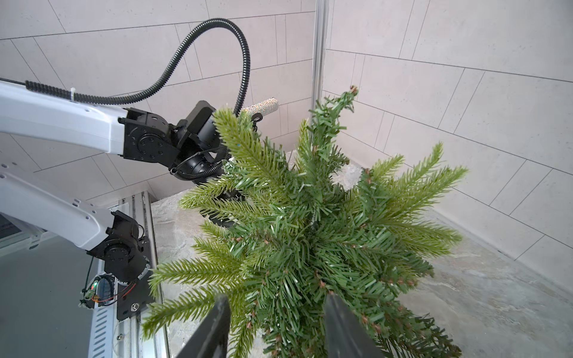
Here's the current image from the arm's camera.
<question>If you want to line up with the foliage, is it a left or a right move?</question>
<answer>right</answer>
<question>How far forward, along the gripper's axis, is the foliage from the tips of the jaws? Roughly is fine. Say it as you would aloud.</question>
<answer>four inches</answer>
